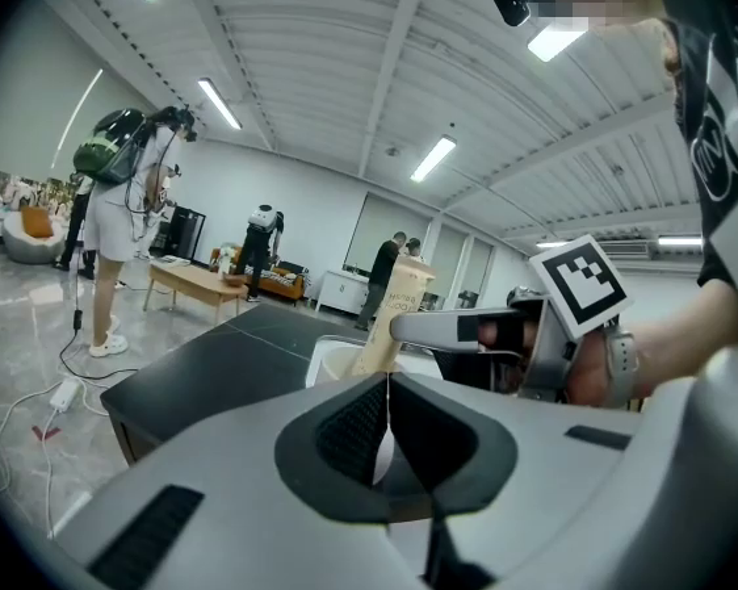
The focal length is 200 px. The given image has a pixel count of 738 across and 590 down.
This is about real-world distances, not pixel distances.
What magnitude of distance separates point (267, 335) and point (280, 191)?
4.05m

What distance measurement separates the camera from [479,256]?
163.90 inches

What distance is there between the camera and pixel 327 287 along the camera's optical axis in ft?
11.42

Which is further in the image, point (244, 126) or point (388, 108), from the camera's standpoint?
point (244, 126)

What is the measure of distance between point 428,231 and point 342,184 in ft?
6.85

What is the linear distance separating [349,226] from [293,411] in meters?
4.03

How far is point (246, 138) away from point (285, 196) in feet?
5.00

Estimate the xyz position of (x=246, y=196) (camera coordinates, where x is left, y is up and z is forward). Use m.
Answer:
(2.470, 1.900, 3.345)

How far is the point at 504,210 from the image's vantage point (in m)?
2.96

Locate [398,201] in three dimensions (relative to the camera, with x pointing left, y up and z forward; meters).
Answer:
(-0.608, 1.959, 3.857)

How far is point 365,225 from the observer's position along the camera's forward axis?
153.21 inches

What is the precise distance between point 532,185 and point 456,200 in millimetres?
1411

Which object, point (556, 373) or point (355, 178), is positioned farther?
point (355, 178)

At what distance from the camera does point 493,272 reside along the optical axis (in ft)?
13.36

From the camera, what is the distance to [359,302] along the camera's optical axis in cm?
357.1

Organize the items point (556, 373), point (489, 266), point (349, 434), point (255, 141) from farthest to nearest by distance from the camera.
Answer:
point (489, 266), point (255, 141), point (556, 373), point (349, 434)

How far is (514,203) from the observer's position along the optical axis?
8.628 feet

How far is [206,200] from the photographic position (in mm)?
3167

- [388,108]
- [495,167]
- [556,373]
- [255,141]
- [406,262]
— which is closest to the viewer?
[556,373]

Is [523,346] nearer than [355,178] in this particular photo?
Yes

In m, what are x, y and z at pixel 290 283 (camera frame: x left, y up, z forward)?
(1.332, 0.189, 3.282)

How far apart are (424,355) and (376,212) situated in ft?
12.53

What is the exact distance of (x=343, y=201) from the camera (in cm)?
371.2
